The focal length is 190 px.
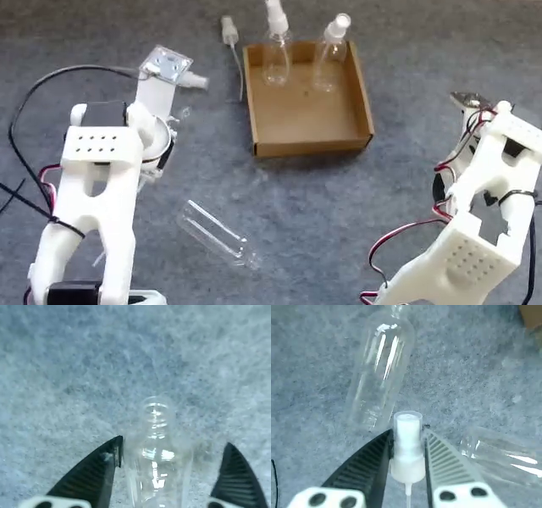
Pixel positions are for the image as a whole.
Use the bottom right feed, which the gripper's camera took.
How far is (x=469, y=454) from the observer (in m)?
0.19

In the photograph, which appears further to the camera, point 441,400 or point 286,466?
point 286,466

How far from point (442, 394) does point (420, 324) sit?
65 millimetres

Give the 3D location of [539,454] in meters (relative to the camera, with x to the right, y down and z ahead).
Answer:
(0.128, 0.046, 0.183)

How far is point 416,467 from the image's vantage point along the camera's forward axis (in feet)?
0.41

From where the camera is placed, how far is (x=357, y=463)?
0.10 metres

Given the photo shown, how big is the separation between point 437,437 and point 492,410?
88 millimetres

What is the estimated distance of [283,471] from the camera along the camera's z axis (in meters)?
0.23

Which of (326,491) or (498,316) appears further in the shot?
(498,316)

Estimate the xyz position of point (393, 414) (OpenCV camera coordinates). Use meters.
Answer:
(-0.014, 0.008, 0.192)

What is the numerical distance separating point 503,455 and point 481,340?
11.2 centimetres

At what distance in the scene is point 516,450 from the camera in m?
0.18

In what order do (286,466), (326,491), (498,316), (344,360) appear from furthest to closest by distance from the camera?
(286,466)
(344,360)
(498,316)
(326,491)

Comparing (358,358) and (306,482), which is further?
(306,482)

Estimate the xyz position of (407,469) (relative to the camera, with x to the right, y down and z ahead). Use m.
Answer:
(0.001, 0.041, 0.124)

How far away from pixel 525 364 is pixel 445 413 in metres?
0.08

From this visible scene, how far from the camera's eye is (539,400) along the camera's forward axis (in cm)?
17.2

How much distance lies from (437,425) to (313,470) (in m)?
0.15

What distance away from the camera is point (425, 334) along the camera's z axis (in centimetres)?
17.0

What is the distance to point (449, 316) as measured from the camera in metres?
0.16

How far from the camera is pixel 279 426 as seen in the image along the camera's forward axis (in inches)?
8.39

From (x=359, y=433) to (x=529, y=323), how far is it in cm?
18.1

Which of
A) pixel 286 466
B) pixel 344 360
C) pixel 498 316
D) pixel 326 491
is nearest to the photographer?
pixel 326 491
